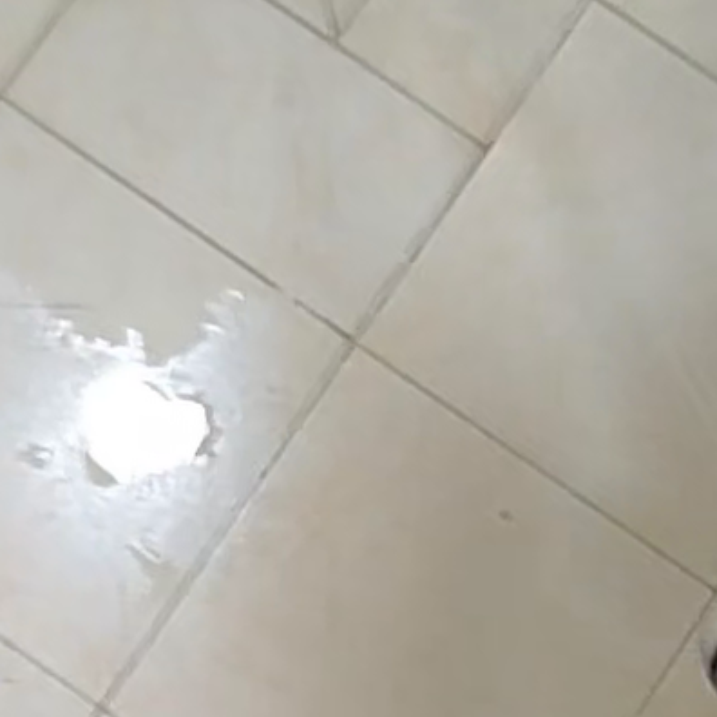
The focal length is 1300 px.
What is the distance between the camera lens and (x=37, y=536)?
0.858 metres

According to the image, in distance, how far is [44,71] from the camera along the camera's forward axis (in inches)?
34.65

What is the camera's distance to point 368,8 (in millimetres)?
907

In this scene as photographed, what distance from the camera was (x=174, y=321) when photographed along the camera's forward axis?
0.882m

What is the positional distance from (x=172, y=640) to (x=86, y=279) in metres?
0.250

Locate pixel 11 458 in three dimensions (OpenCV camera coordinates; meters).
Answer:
(-0.230, 0.067, 0.857)

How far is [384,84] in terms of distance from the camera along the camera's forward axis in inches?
35.62

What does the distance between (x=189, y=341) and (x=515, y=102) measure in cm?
28.2

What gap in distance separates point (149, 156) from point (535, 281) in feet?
0.924

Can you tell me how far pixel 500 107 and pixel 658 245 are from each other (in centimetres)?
14.9

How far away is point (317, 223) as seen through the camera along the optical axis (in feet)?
2.936

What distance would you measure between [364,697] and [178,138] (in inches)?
15.98

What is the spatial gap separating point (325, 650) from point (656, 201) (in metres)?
0.389

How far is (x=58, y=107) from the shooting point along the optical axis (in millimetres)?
881

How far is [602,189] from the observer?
3.028ft

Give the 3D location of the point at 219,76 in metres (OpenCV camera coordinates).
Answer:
(-0.096, -0.195, 0.894)

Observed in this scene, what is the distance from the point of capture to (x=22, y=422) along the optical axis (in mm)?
859

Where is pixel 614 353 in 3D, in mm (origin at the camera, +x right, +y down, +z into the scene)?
(179, -4, 928)
